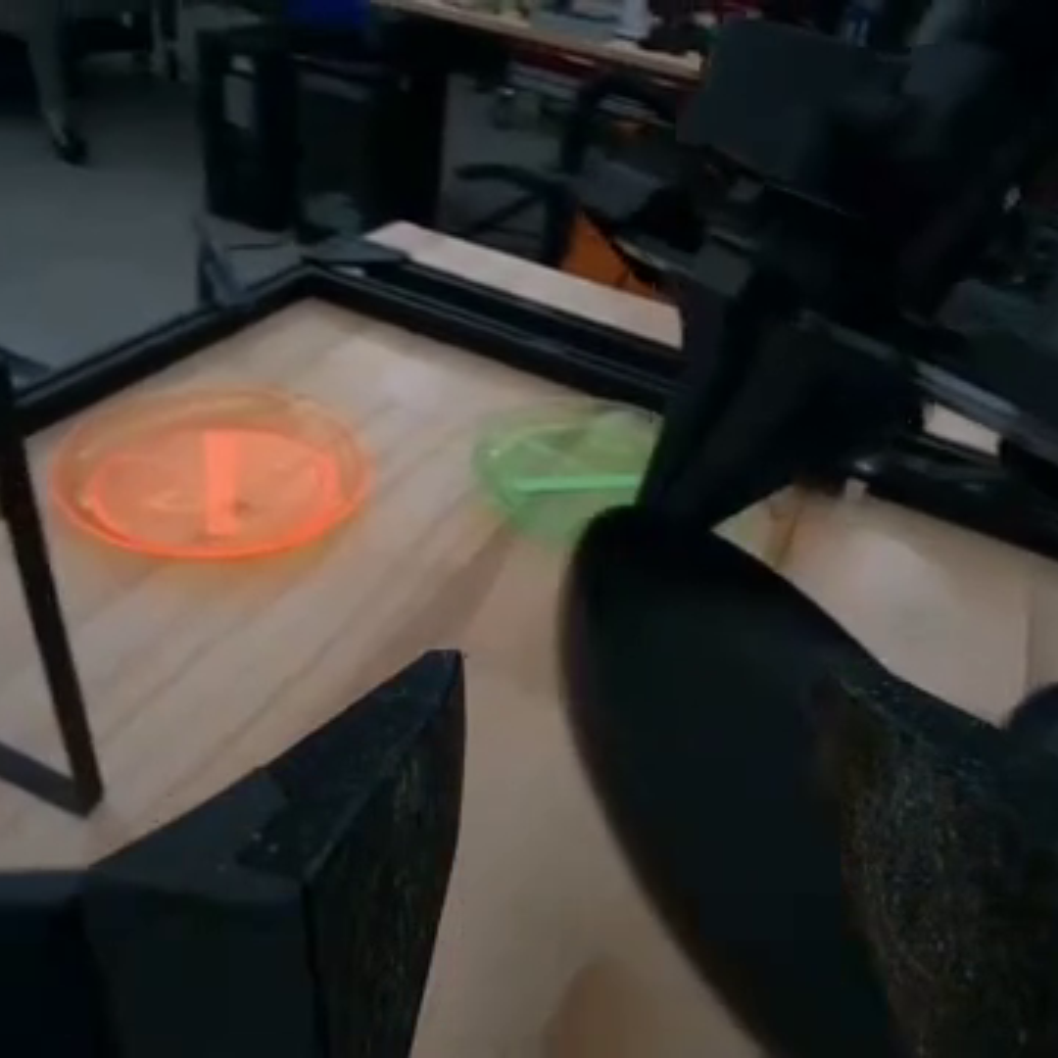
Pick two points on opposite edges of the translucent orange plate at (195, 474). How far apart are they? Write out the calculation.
Actual span: about 16.1 cm
Edge pixels: (51, 476), (368, 476)
Span in pixels = 368 - 51 = 317 px
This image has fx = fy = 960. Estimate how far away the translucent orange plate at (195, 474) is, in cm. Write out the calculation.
Depth = focal length * actual span / span in pixels = 960 * 16.1 / 317 = 48.8 cm
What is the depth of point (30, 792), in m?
0.342
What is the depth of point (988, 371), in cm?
24.1
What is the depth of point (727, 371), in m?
0.276
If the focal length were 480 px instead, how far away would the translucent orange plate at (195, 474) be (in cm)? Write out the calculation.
Depth = focal length * actual span / span in pixels = 480 * 16.1 / 317 = 24.4 cm
